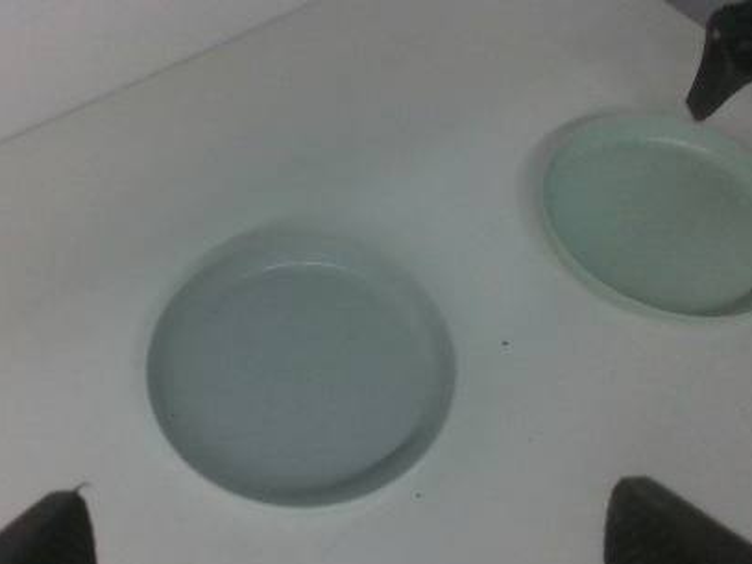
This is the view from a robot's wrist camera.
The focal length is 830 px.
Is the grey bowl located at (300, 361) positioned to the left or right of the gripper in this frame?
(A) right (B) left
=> B
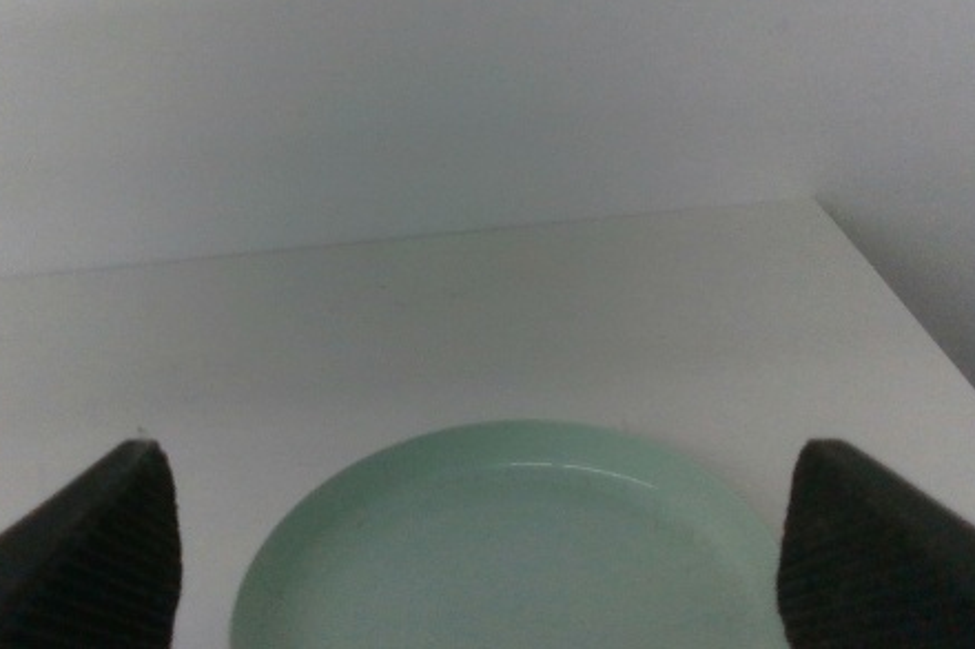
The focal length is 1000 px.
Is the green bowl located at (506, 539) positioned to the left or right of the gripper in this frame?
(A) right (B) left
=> A
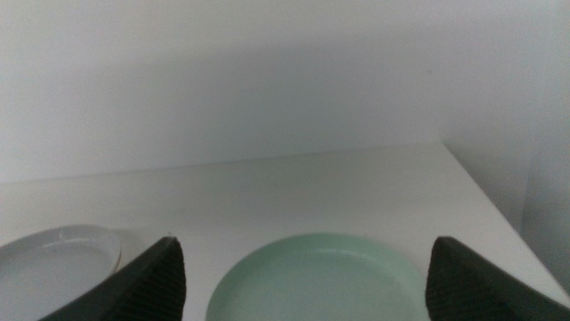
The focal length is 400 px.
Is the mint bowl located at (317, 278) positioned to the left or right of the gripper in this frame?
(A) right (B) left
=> A
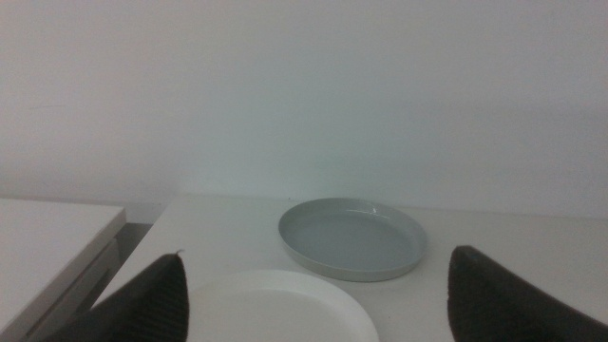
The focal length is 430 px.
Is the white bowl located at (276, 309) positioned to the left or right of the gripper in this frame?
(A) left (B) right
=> A
